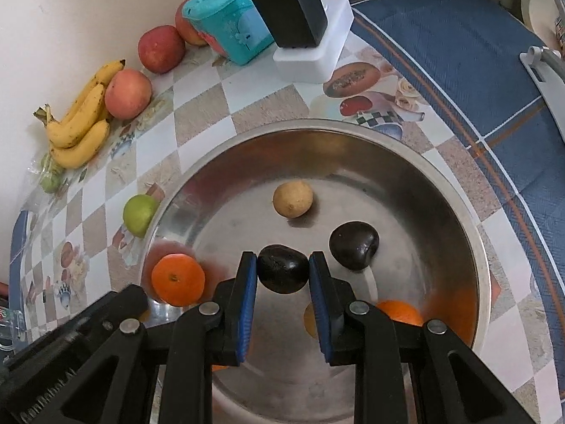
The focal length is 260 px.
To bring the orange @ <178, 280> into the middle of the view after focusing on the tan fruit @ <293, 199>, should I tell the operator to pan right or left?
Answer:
Left.
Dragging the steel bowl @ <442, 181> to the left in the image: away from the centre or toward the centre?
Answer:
Toward the centre.
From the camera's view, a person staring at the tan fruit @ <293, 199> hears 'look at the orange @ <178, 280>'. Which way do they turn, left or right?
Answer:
Left.
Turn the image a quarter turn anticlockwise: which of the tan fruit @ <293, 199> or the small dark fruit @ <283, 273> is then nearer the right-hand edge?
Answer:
The small dark fruit.
